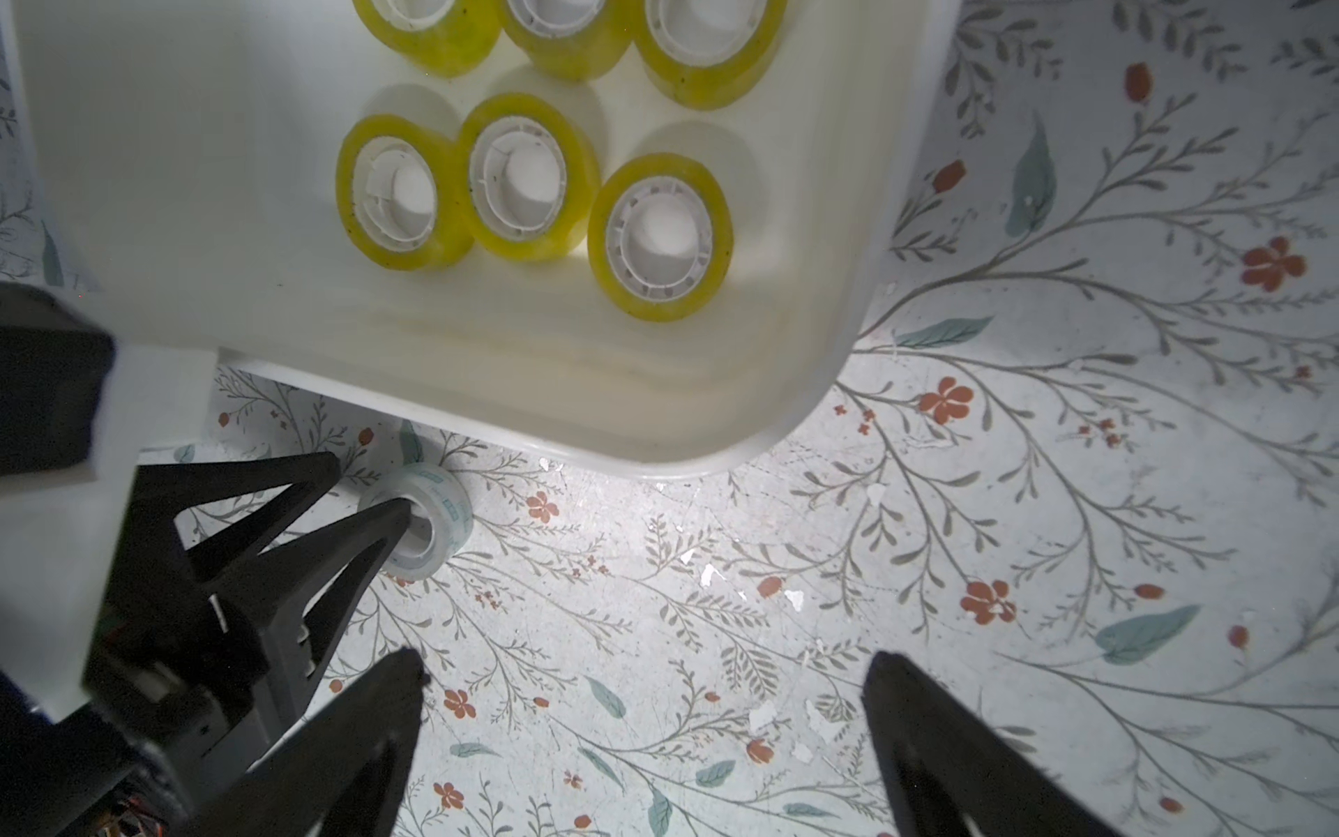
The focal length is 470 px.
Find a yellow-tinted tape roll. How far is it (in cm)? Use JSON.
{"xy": [662, 268], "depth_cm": 17.1}
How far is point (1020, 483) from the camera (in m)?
0.17
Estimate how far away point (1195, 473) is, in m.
0.15
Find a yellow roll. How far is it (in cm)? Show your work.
Location: (443, 33)
Endpoints: (378, 38), (496, 38)
Apparent size = 496 - 378 = 118 px
Actual size ≈ 3.8 cm
Depth = focal length × actual size / apparent size = 470 × 3.8 / 118 = 15.1 cm
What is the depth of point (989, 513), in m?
0.17
